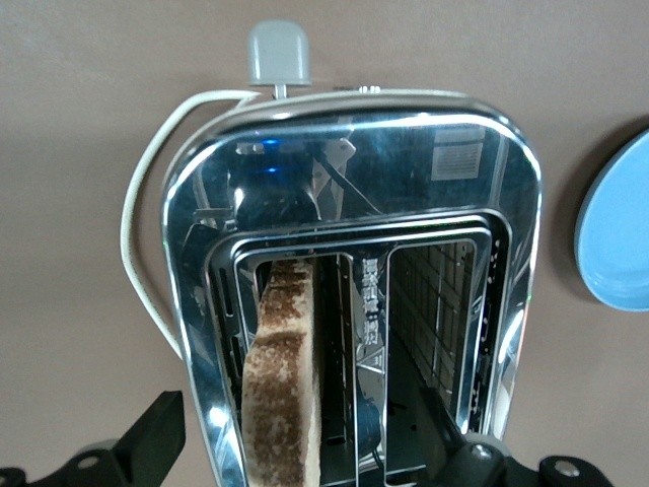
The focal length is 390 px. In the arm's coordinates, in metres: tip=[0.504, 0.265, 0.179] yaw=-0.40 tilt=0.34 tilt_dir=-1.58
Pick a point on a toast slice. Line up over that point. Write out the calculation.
Toast slice: pixel (285, 375)
Spot straight below the gripper: (303, 396)
Gap right in the picture ≈ -0.006 m
Gap up in the picture ≈ 0.033 m
Picture right, in the arm's axes = (cos(yaw), sin(yaw)) = (cos(-0.40), sin(-0.40)) = (0.921, -0.389)
Picture up, in the arm's axes = (-sin(yaw), cos(yaw)) = (0.389, 0.921)
Move = gap right · picture right + gap up · picture up = -0.006 · (0.921, -0.389) + 0.033 · (0.389, 0.921) = (0.007, 0.033) m
Target = tip + move = (0.504, 0.265) + (0.007, 0.033) = (0.511, 0.298) m
Distance to move = √(0.007² + 0.033²) = 0.034 m
Lined up before the move (within 0.02 m)? 0.034 ≥ 0.02, so no
